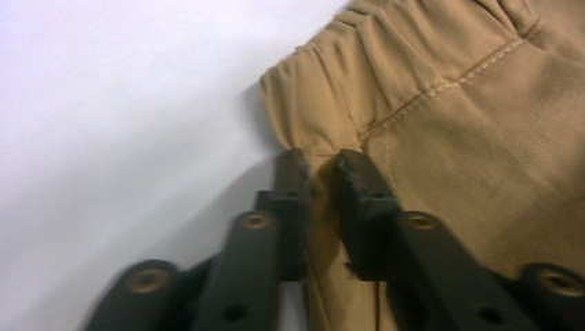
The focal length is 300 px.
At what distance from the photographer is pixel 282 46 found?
0.448ft

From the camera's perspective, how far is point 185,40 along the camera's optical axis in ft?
0.421

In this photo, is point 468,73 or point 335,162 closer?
point 335,162

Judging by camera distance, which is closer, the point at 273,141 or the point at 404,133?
the point at 273,141

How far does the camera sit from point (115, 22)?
125 mm

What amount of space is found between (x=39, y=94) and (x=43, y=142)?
20 mm

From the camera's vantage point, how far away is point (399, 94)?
12.7 centimetres

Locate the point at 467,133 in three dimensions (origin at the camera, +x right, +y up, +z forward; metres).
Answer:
(0.071, 0.013, 0.121)

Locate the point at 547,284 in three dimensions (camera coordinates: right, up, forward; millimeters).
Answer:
(50, -23, 58)

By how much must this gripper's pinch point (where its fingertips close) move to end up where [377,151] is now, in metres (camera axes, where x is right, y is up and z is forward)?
(0.026, 0.013, 0.013)

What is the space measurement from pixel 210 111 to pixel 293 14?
0.063 m

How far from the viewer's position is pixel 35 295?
9.2 cm

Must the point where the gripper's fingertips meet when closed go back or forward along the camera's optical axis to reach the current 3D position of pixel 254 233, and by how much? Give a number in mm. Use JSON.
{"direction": "back", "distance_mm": 45}

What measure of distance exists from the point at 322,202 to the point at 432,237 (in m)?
0.042

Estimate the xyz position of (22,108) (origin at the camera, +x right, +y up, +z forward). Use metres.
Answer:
(-0.098, 0.021, 0.109)

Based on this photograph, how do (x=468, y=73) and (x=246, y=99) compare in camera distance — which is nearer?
(x=246, y=99)

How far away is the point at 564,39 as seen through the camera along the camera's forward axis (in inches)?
5.35

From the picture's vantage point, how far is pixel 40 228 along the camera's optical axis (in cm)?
9.9

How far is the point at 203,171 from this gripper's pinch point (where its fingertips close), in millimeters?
44

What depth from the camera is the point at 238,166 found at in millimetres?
117

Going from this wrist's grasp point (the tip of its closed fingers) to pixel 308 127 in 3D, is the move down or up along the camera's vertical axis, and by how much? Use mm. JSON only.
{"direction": "up", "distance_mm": 21}

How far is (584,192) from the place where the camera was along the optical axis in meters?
0.110

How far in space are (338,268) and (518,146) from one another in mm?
87

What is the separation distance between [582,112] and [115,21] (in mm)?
197
